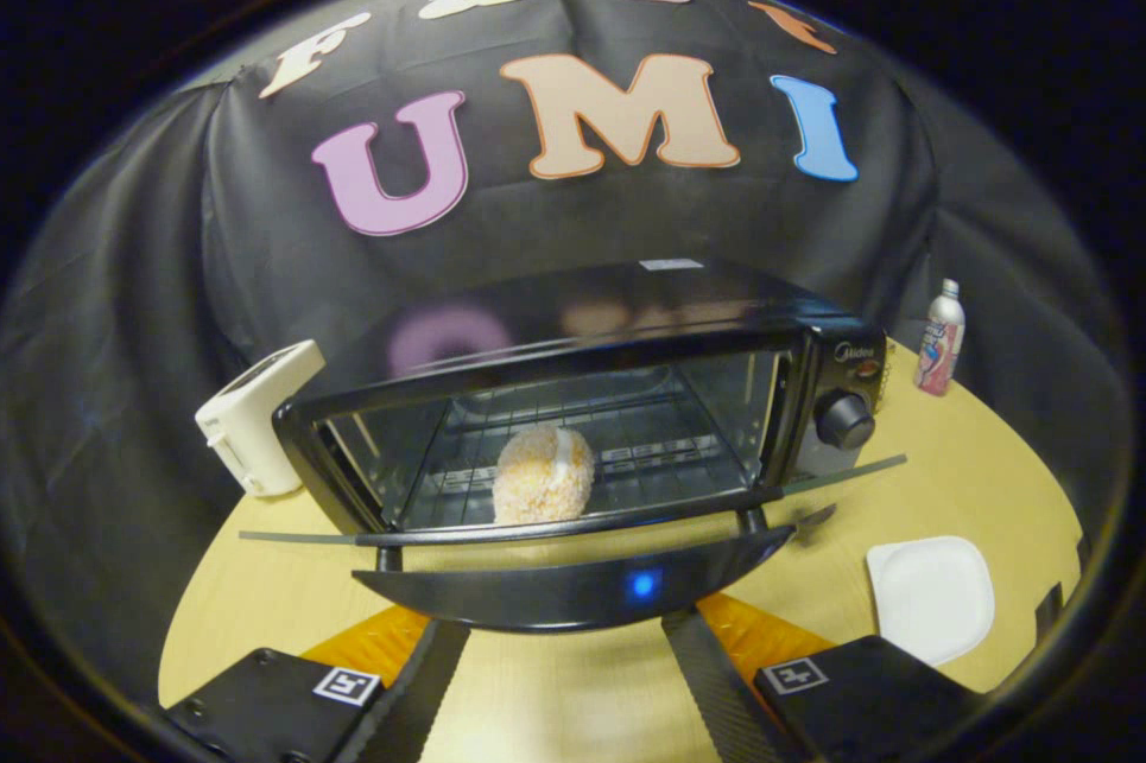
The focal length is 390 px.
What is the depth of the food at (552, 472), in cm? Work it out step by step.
Actual span ≈ 5.5 cm
Opposite edges: (494, 475), (594, 470)
Span in the image = √((594 - 494)² + (475 - 470)²) = 100 px
Depth = focal length · actual span / span in the image = 390 · 5.5 / 100 = 21.4 cm
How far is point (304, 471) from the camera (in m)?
0.18
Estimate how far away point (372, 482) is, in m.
0.21
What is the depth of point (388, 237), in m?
0.53
